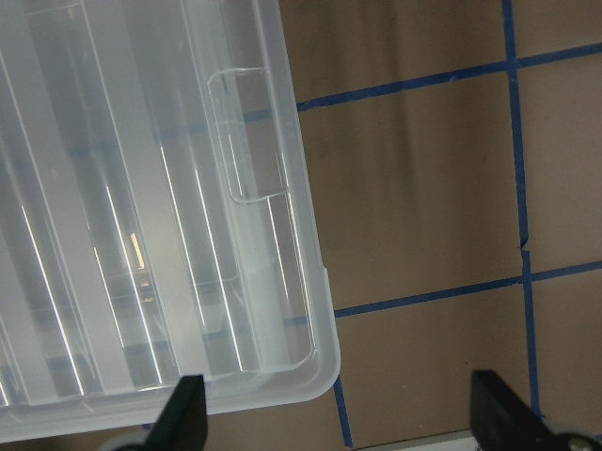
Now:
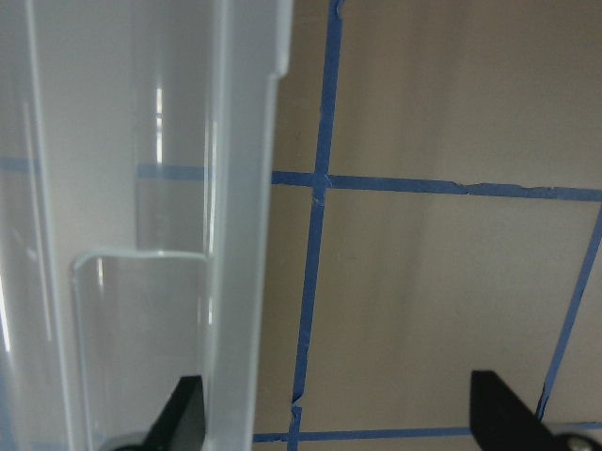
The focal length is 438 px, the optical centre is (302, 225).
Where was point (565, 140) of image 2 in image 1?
out of view
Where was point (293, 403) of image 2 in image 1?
[522, 248]
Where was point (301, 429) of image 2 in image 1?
[532, 270]
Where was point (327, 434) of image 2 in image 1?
[553, 272]
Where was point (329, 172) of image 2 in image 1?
[517, 56]
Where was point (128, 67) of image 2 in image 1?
[376, 20]
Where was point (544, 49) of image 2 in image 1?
out of view
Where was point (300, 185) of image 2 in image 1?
[498, 71]
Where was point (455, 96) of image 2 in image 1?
out of view
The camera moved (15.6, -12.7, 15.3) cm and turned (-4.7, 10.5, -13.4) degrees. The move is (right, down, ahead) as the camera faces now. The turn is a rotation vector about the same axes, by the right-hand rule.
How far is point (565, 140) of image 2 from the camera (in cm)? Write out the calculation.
In image 1: out of view, so can't triangulate
Estimated depth ≈ 33.4 cm
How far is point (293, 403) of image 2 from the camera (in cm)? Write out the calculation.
In image 1: (522, 248)
Lens distortion: small
Without the rotation = (522, 248) rotated by (4.7, -10.5, 13.4) degrees = (423, 250)
Parallax in y = 250 - 403 = -153 px
Pixels from centre = 250 - 225 = 25 px
Depth = (focal length * move down - pixels from centre * move ahead) / parallax = (438 * (-12.7) - 25 * 15.3) / (-153) = (-5562.6 - 382.5) / (-153) = -5945.1 / (-153) = 38.9 cm
